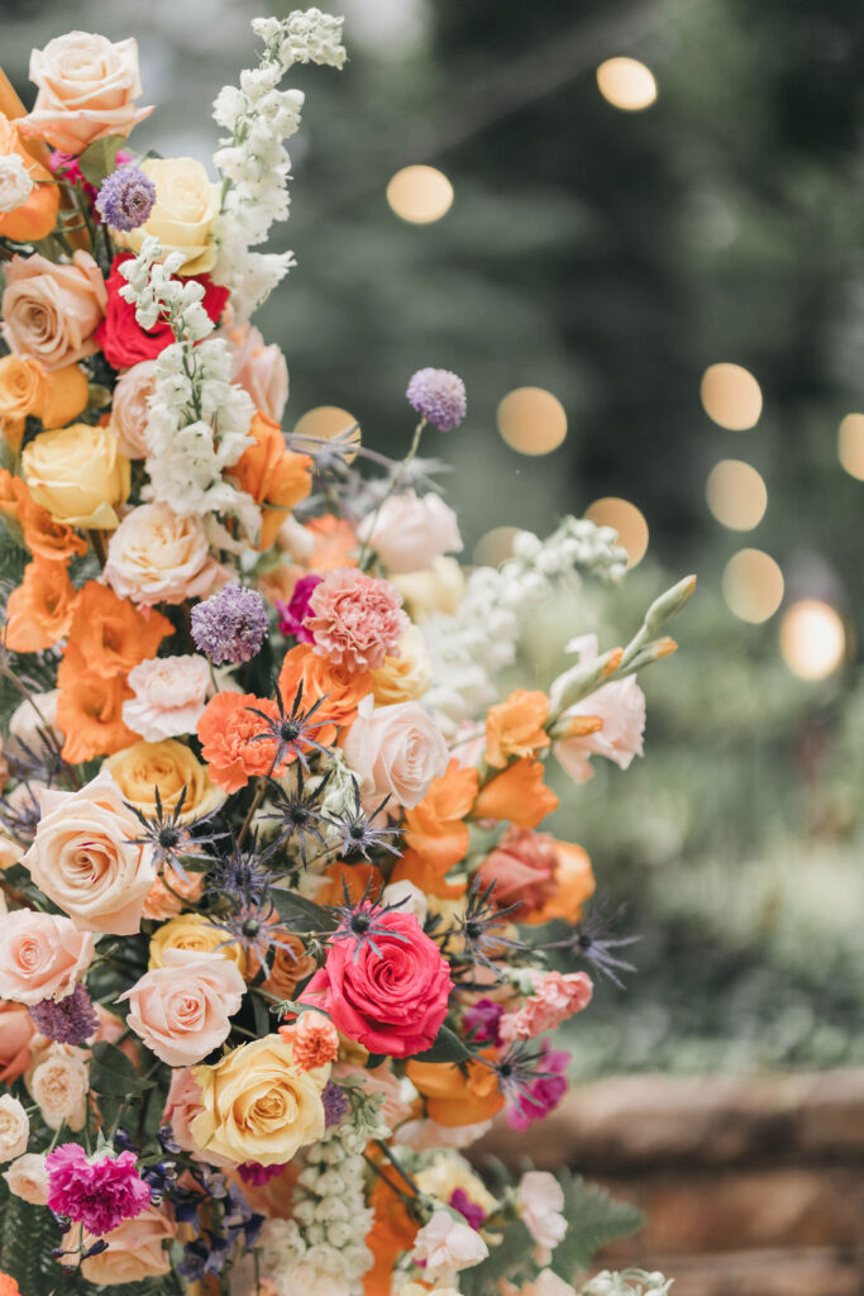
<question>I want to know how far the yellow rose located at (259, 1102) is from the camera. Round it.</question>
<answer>0.90 m</answer>
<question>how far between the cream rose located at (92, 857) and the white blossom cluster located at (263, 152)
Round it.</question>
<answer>0.41 m</answer>
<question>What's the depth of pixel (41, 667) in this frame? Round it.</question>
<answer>1.10 m</answer>
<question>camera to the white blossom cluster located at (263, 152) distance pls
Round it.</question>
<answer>0.97 m</answer>
